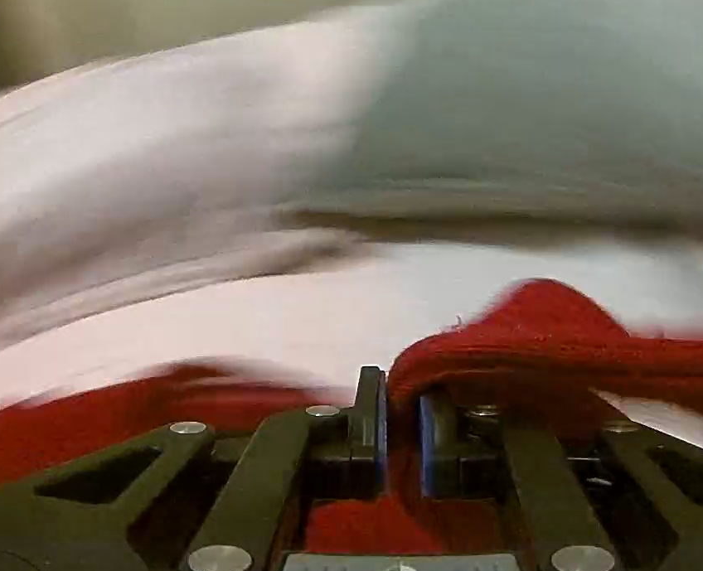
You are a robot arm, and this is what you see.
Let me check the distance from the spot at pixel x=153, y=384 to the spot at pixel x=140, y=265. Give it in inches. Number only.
6.6
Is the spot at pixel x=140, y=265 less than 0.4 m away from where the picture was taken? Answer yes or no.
no
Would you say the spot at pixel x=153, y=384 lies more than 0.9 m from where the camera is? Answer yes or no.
no
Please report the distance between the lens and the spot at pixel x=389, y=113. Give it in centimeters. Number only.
49.4
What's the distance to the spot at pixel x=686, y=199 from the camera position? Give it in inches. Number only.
16.5
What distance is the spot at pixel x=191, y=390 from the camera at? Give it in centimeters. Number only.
38.8
